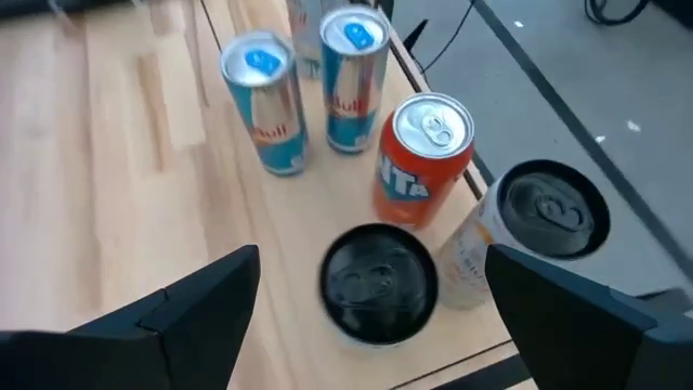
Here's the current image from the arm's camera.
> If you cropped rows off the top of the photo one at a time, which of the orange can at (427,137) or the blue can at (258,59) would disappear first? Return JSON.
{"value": "the blue can"}
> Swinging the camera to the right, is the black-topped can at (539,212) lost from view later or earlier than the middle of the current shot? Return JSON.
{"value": "later"}
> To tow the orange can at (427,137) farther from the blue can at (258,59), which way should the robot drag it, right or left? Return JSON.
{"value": "right"}
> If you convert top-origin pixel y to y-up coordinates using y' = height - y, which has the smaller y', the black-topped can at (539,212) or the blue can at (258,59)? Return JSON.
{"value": "the black-topped can"}
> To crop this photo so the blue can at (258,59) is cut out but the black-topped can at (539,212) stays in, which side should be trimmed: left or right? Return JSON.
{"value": "left"}
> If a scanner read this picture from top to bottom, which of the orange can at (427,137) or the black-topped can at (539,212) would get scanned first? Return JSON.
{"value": "the orange can"}
